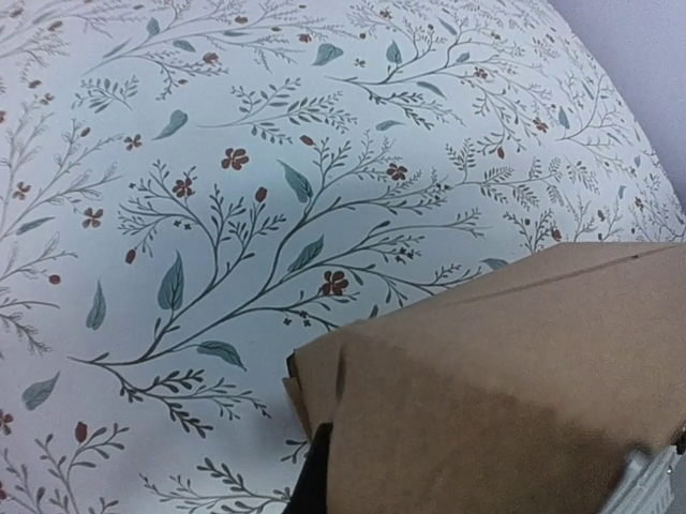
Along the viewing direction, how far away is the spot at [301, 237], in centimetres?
20.7 cm
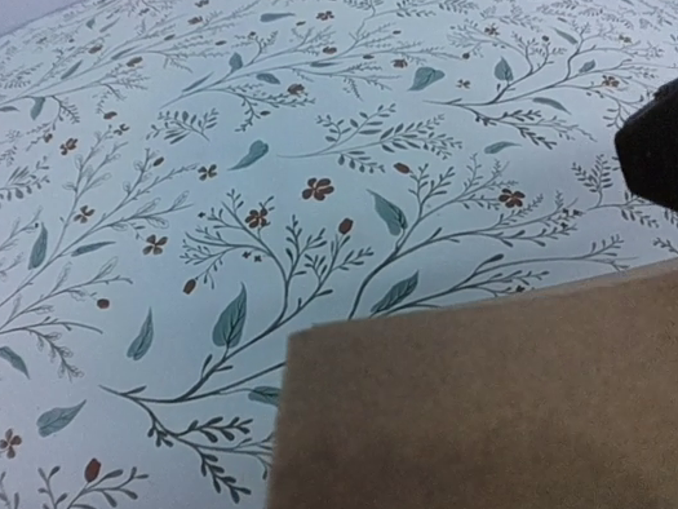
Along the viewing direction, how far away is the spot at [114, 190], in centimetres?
24.7 cm
